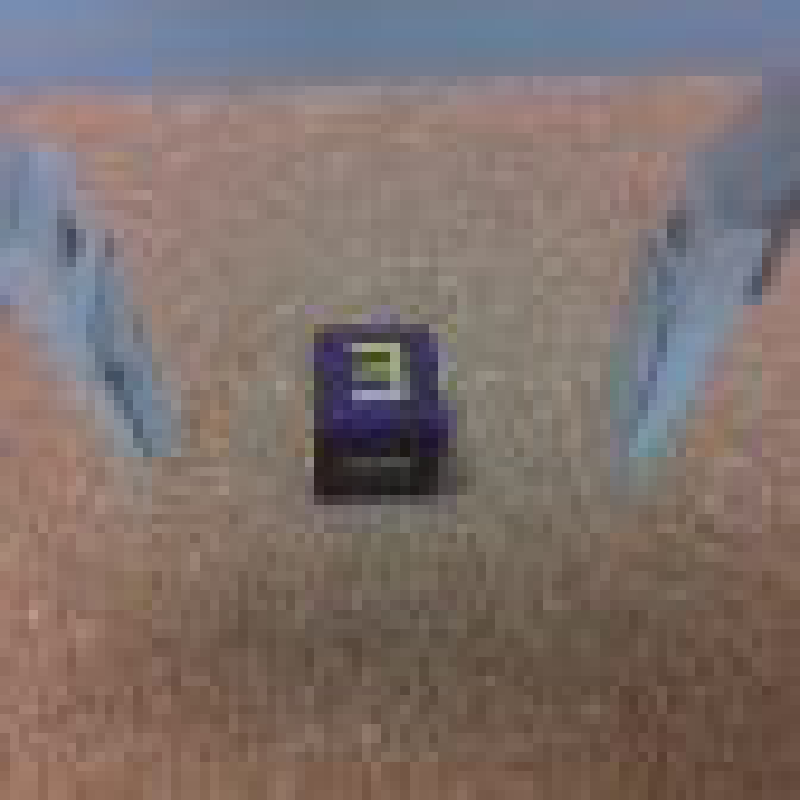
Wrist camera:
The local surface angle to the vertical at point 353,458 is 0°.
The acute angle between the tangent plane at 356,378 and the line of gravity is 89°.
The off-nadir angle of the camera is 40°.
